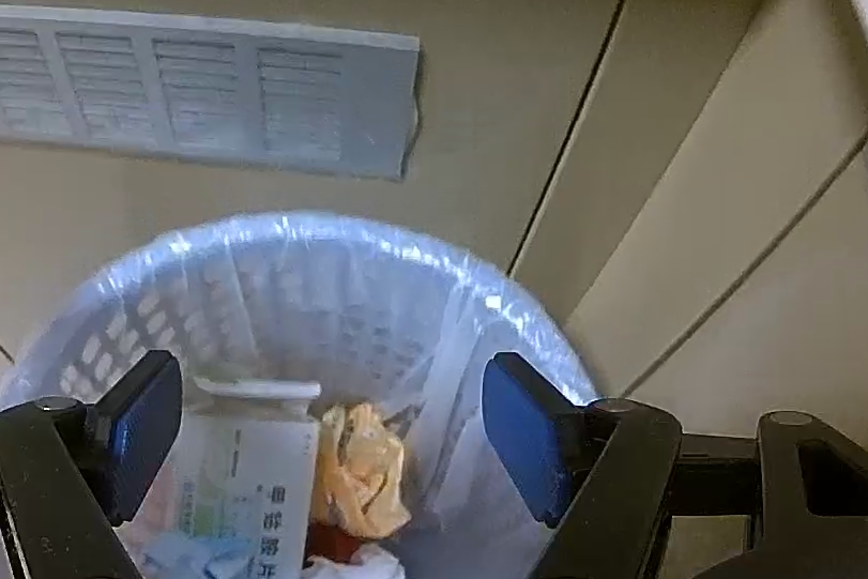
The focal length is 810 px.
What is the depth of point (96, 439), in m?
0.094
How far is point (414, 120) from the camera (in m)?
0.289
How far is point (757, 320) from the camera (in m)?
0.202
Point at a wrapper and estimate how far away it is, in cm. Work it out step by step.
Position in the image: (367, 465)
Opposite edges: (315, 471), (405, 471)
Size in pixels = 405 - 315 = 90 px
Real size: about 4.8 cm
Depth = focal length * real size / size in pixels = 810 * 4.8 / 90 = 43.2 cm
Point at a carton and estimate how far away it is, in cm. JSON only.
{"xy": [244, 481], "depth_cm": 38.2}
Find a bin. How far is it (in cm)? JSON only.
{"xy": [228, 293], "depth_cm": 35.3}
